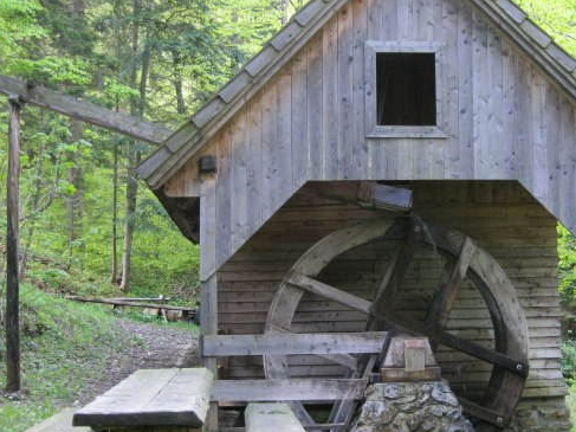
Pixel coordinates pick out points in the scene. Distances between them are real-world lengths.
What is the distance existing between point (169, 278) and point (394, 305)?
1750 centimetres

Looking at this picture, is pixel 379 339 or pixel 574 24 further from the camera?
pixel 574 24

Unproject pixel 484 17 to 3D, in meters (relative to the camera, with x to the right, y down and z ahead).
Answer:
(2.20, -2.22, 8.21)

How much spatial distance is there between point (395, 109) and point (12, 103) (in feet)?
19.3

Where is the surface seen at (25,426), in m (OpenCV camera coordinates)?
(-2.46, 1.98, 7.11)

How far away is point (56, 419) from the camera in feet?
13.8

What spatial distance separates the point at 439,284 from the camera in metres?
9.66

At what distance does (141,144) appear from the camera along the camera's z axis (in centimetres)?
2198

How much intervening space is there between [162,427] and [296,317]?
7014 mm

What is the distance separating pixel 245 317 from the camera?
9876 millimetres

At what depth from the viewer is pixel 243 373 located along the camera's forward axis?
9.69 m

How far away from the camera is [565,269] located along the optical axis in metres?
22.7

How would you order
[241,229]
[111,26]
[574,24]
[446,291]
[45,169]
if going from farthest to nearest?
[111,26], [574,24], [45,169], [446,291], [241,229]

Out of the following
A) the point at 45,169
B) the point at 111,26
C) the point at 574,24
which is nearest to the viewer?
the point at 45,169

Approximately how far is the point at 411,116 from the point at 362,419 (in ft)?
19.4

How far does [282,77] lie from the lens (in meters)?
8.08

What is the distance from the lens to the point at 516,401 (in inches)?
366

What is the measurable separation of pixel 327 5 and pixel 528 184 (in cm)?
292

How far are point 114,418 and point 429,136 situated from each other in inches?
233

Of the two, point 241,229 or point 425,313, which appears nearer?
point 241,229

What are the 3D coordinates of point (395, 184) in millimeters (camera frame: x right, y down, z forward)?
(1367, -405, 9339)

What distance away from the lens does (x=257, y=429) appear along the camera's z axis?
12.6ft
